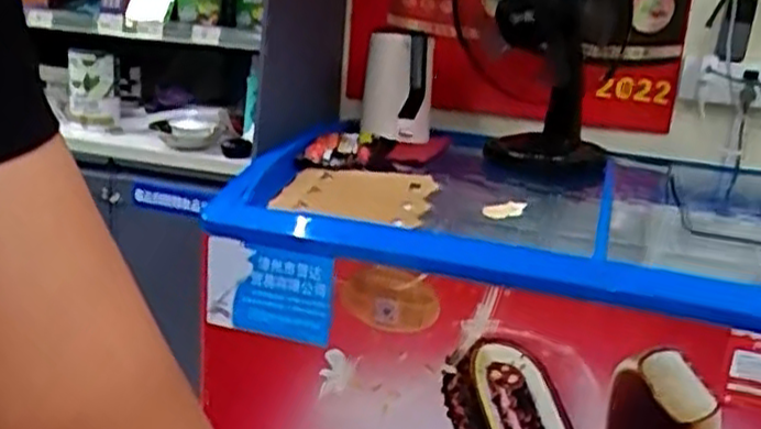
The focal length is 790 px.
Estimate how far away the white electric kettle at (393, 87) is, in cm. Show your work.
Edge pixels: (402, 31), (395, 141)
Physical size ~ 22.0 cm
Size in the image = sqrt((402 - 395)**2 + (141 - 31)**2) = 110 px
Distance from the camera = focal length * physical size / size in the image = 790 * 22.0 / 110 = 158.0 cm
